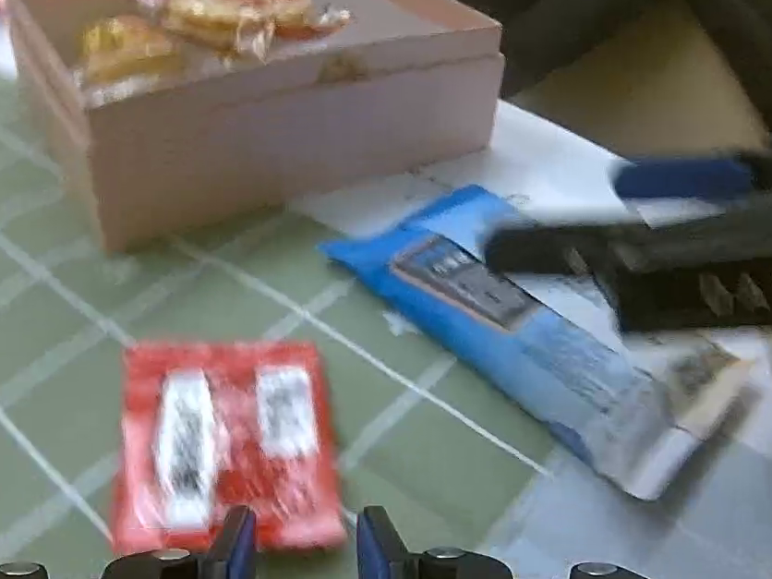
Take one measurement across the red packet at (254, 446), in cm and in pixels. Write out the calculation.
Actual size: about 6.0 cm
Edges: (121, 447), (336, 446)
Apparent size = sqrt((336 - 121)^2 + (447 - 446)^2) = 215 px
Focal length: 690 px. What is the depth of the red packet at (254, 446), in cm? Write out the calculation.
Distance = focal length * actual size / apparent size = 690 * 6.0 / 215 = 19.3 cm
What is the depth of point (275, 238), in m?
0.275
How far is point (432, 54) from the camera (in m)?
0.281
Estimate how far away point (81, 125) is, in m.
0.231
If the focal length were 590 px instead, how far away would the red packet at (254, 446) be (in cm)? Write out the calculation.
Distance = focal length * actual size / apparent size = 590 * 6.0 / 215 = 16.5 cm
